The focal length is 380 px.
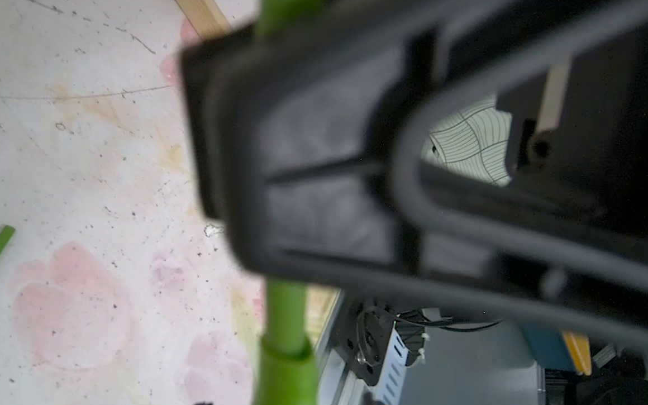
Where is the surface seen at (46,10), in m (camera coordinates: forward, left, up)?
(0.214, 0.169, 0.109)

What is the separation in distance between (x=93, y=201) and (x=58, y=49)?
8.9 cm

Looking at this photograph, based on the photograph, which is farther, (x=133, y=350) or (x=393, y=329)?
(x=393, y=329)

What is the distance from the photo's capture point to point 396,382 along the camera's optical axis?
40.2 centimetres

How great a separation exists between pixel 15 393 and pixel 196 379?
0.324 ft

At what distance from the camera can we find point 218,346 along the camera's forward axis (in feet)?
0.829

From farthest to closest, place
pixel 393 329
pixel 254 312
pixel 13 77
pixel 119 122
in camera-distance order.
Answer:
1. pixel 393 329
2. pixel 254 312
3. pixel 119 122
4. pixel 13 77

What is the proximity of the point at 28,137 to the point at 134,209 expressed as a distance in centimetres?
6.7

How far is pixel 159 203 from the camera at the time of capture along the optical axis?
243mm

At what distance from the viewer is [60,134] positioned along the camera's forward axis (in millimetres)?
204

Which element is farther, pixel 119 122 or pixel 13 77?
pixel 119 122

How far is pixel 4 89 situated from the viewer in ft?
0.613

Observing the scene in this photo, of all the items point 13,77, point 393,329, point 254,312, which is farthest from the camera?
point 393,329

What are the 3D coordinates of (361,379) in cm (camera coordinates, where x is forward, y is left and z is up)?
(35.5, -3.3, -15.6)

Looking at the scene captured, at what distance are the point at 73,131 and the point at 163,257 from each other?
0.293 feet

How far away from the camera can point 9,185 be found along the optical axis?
17.9cm

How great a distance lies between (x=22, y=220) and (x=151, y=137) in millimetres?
94

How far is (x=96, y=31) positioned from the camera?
0.774 feet

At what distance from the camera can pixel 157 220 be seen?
0.783 ft

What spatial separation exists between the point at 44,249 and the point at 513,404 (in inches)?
27.94

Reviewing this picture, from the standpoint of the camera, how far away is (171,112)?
267mm

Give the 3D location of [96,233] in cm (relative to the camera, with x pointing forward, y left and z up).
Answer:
(20.7, 13.3, -1.7)
